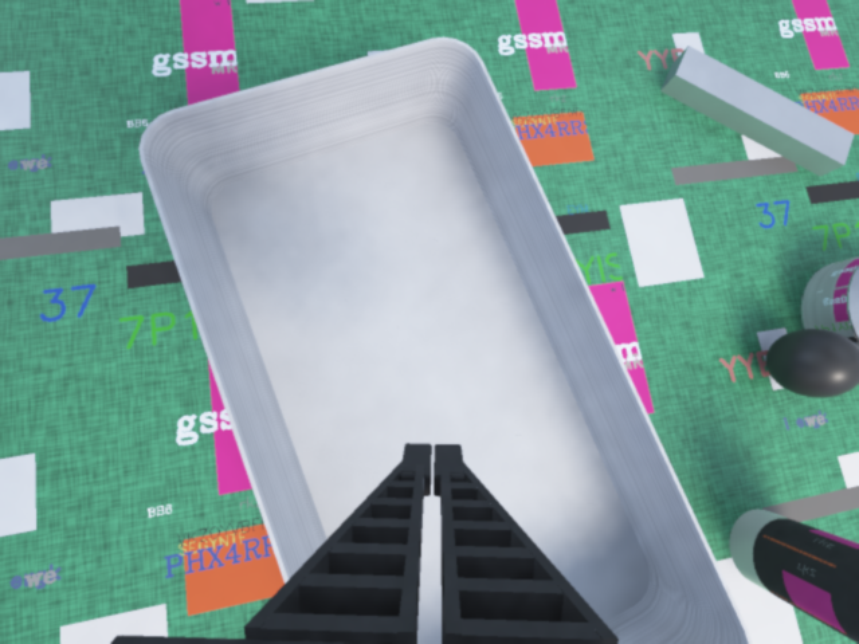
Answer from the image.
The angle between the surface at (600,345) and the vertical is 0°.
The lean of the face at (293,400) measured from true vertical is 90°.
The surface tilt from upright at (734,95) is 90°.
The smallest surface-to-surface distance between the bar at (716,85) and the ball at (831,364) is 0.131 metres.
